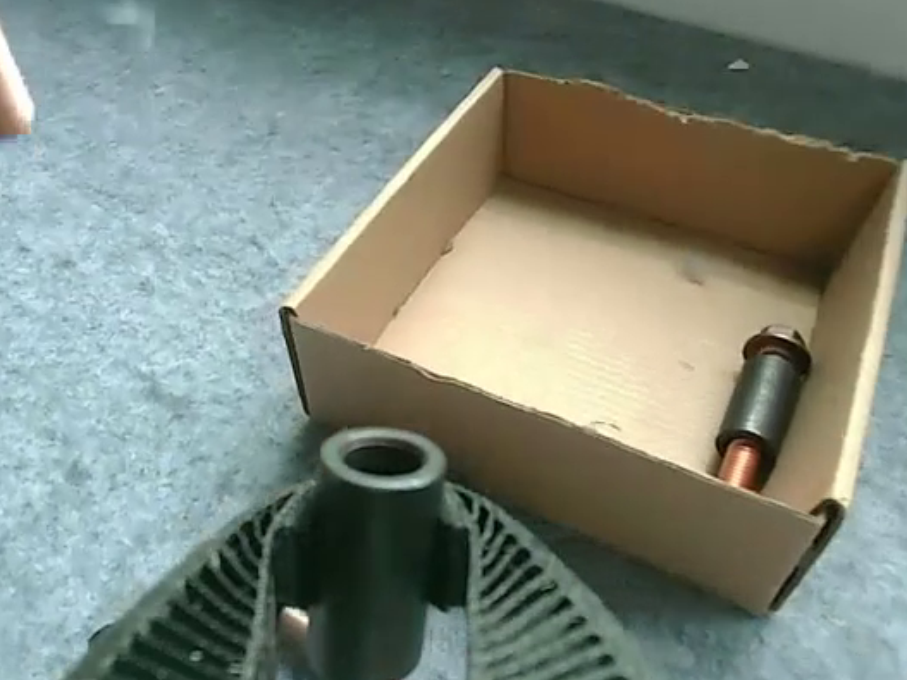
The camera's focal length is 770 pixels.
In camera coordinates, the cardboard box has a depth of 0.291 m.
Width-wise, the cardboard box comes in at 0.153 m.
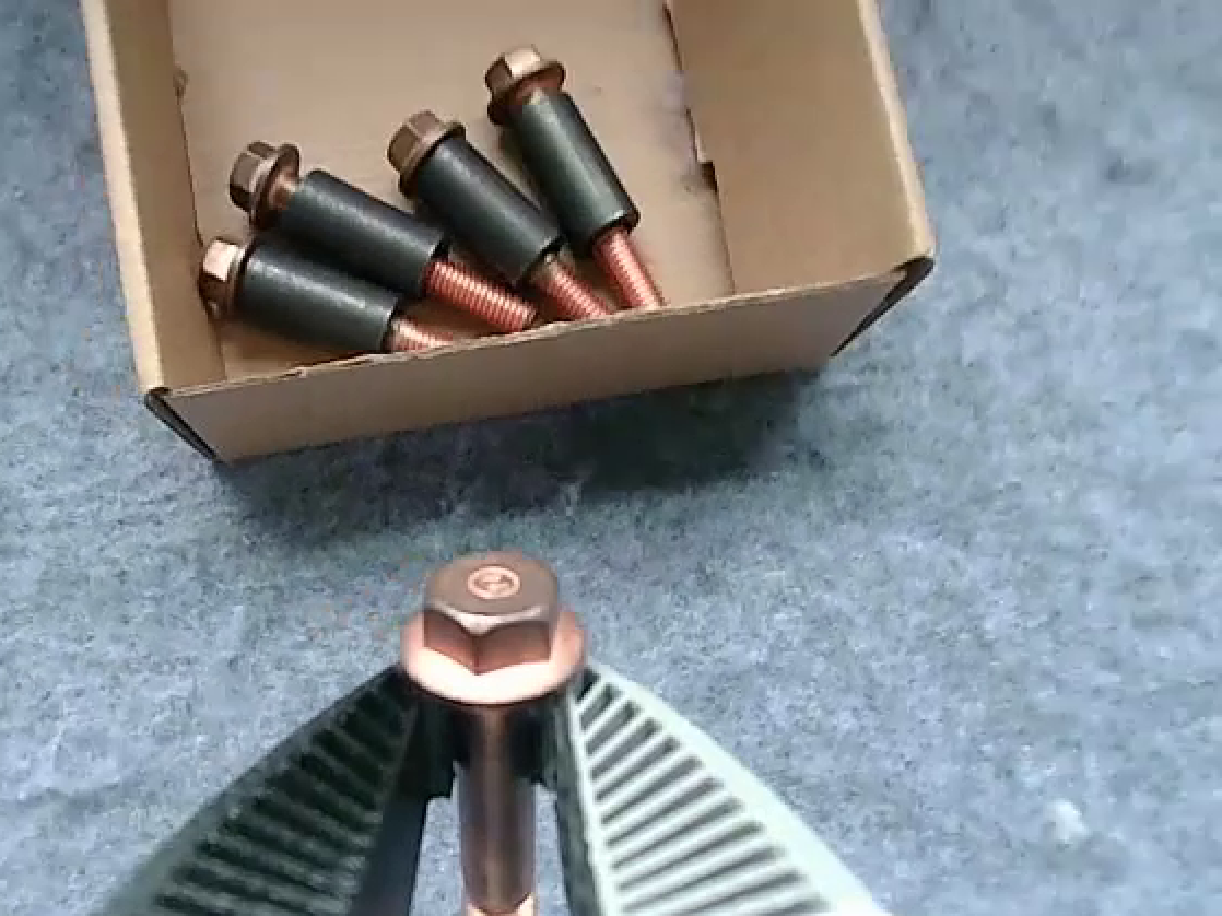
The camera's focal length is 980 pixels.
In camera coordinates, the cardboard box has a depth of 0.227 m.
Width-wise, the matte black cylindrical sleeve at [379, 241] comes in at 0.017 m.
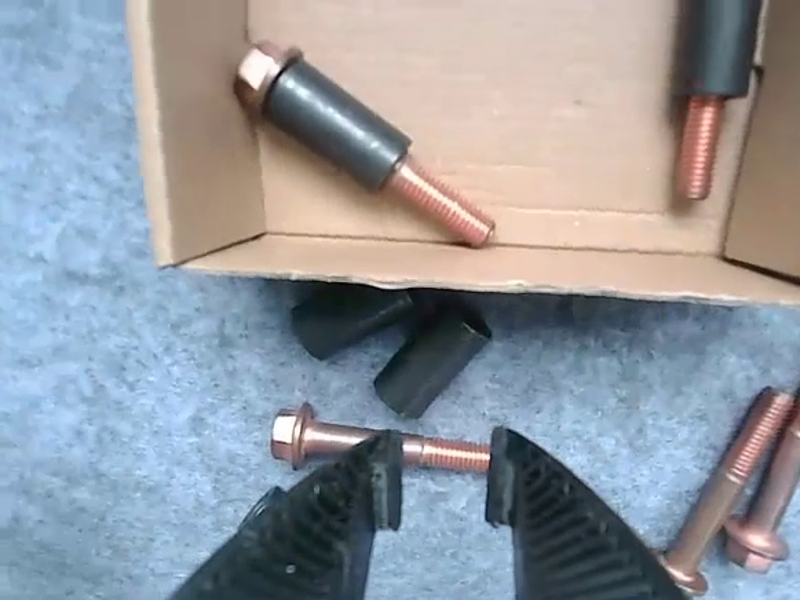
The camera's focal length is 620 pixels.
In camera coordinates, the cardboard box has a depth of 0.164 m.
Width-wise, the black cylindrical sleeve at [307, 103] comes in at 0.016 m.
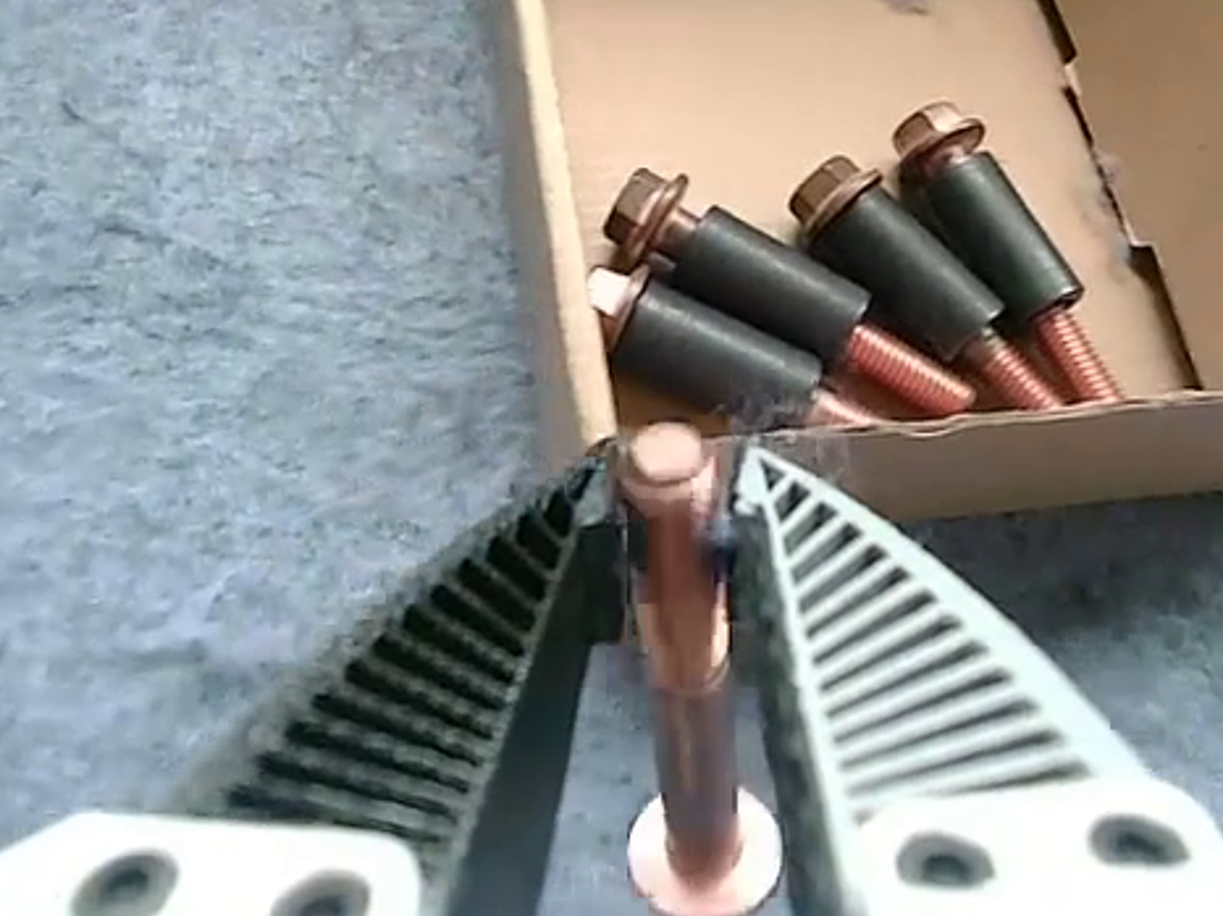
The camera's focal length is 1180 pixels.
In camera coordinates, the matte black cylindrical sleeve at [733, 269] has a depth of 0.212 m.
